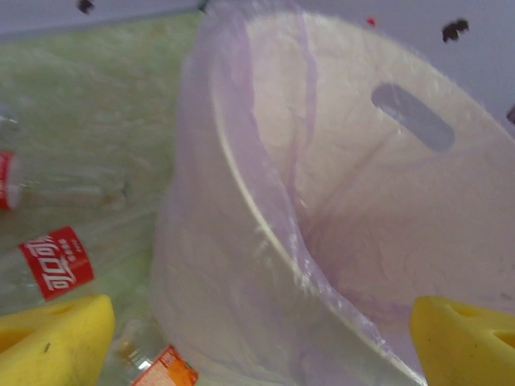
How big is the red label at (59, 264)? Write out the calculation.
Actual size ≈ 5.8 cm
Opposite edges: (45, 236), (72, 290)
Size in pixels = √((72 - 45)² + (290 - 236)²) = 60 px
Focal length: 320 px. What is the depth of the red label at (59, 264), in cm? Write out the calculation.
Depth = focal length × actual size / size in pixels = 320 × 5.8 / 60 = 30.9 cm
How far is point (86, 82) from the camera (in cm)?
49.4
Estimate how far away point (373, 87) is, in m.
0.289
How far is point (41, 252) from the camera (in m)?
0.289
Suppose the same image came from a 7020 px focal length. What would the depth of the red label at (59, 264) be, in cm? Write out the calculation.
Depth = focal length × actual size / size in pixels = 7020 × 5.8 / 60 = 678.6 cm
